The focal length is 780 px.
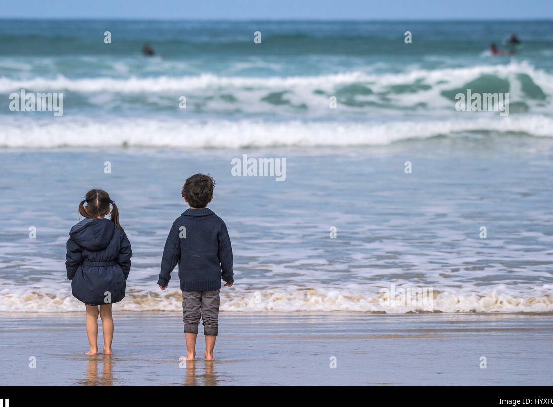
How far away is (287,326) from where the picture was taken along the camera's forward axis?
18.4 feet

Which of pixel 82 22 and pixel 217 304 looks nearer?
pixel 217 304

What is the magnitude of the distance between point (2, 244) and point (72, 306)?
2.10 m

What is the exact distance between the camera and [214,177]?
12132mm

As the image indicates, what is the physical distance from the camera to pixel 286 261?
296 inches

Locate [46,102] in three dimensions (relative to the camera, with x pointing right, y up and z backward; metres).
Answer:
(-6.36, 2.80, -21.36)

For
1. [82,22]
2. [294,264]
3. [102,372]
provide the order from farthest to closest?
[82,22]
[294,264]
[102,372]

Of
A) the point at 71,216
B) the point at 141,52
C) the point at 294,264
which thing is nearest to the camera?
the point at 294,264

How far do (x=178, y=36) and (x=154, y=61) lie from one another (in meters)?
17.4

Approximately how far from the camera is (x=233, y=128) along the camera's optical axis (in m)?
17.0

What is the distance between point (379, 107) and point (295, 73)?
5.12 metres

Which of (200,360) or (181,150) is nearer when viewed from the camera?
(200,360)

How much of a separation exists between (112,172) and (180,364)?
7996 millimetres

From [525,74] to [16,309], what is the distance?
2088 centimetres

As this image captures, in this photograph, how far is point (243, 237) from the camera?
8.35 metres

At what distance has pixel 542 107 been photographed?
70.9ft

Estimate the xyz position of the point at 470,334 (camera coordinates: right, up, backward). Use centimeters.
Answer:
(131, -88, -531)

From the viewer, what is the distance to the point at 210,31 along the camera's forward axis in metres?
48.2

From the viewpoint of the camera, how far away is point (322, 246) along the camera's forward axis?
810 centimetres

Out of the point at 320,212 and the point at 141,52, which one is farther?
the point at 141,52

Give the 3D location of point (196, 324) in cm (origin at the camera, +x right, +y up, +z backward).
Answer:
(-47, -71, -457)

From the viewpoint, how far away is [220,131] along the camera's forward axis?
16750mm
